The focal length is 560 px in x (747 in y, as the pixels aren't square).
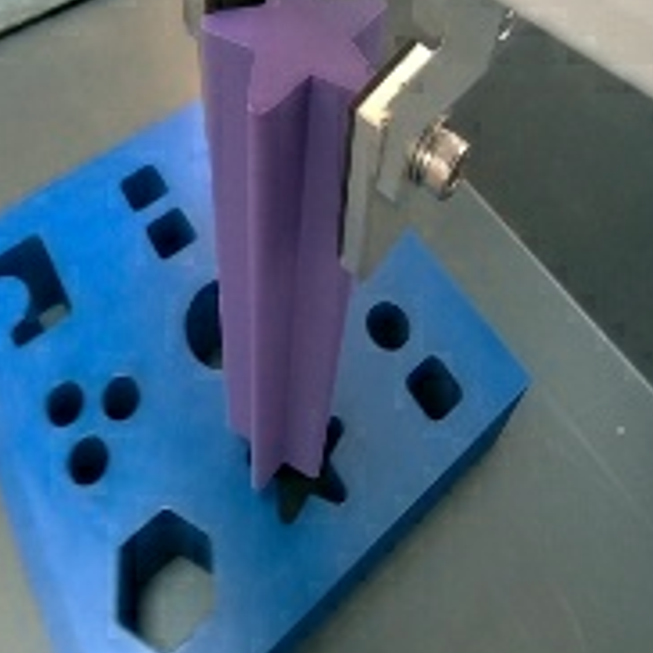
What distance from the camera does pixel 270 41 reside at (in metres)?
0.123

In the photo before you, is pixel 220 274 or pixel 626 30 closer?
pixel 626 30

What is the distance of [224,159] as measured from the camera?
141 millimetres

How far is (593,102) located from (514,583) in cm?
20.4

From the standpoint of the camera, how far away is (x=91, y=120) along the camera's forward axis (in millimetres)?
406

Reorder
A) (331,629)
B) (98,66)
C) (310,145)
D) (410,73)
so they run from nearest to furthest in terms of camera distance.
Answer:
(410,73)
(310,145)
(331,629)
(98,66)

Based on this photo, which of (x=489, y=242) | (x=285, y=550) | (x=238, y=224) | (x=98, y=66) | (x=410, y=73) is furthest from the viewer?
(x=98, y=66)

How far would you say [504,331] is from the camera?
0.359 meters

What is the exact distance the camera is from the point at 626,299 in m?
0.349

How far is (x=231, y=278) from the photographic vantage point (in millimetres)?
165

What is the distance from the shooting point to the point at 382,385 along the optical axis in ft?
0.911

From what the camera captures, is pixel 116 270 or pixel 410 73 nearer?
pixel 410 73

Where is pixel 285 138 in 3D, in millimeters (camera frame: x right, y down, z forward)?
(-9, -31, 123)

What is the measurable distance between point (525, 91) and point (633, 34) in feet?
1.007

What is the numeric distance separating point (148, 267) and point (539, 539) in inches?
9.11

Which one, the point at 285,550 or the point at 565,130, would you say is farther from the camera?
the point at 565,130

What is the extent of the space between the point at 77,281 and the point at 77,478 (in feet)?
0.265

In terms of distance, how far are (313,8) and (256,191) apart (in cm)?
3.6

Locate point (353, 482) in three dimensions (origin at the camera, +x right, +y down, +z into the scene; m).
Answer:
(0.011, 0.052, 0.255)

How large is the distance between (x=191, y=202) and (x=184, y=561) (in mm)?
147

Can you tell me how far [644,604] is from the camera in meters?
0.297

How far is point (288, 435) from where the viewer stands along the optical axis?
0.682 feet

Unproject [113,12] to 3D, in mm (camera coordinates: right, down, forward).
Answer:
(-187, -207, 465)
